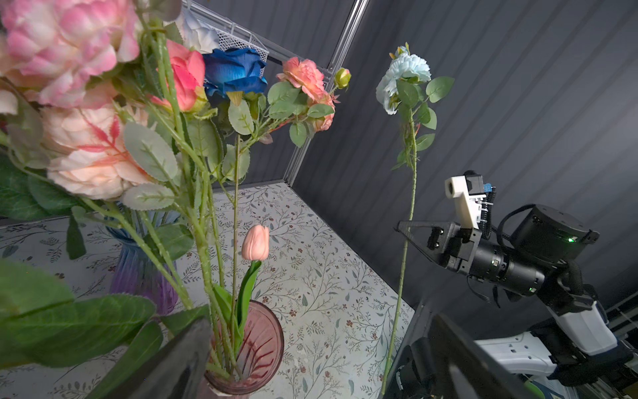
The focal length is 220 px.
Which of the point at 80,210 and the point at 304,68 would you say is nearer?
the point at 80,210

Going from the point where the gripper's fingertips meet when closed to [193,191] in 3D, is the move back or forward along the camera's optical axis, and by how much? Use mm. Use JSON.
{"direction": "forward", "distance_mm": 85}

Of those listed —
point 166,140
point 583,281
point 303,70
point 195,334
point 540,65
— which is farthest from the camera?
point 540,65

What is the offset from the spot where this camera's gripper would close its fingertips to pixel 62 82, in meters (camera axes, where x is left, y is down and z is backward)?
(0.116, -0.101, -0.008)

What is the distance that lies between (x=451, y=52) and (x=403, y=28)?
0.169 metres

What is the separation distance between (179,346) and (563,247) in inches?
16.66

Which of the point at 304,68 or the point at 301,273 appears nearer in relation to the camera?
the point at 304,68

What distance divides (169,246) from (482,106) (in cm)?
77.0

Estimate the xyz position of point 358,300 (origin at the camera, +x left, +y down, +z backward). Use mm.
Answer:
(-120, 286, -685)

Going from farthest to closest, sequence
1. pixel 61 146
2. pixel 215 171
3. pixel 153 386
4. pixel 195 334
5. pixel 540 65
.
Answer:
1. pixel 540 65
2. pixel 215 171
3. pixel 61 146
4. pixel 195 334
5. pixel 153 386

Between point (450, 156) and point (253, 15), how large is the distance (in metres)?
0.655

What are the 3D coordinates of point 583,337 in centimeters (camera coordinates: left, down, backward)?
(-42.0, 20.5, -35.4)

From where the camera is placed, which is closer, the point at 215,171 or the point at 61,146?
the point at 61,146

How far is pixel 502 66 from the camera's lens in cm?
58.0

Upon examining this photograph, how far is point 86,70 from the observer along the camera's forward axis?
10.3 centimetres

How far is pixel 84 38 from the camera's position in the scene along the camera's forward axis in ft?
0.327

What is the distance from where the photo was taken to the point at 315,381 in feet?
1.527

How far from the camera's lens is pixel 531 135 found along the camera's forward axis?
0.569 m

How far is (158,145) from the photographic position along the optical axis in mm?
148

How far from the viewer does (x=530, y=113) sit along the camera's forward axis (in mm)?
563

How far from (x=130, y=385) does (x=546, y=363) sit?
0.621 meters

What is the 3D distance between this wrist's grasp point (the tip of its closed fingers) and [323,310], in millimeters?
557

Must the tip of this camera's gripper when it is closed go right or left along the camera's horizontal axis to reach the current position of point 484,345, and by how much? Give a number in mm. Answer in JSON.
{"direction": "right", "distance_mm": 330}

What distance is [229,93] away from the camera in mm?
219

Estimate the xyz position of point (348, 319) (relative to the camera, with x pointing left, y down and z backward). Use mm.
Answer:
(-81, 307, -615)

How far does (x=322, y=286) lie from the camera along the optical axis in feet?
2.172

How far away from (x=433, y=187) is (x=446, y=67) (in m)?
0.332
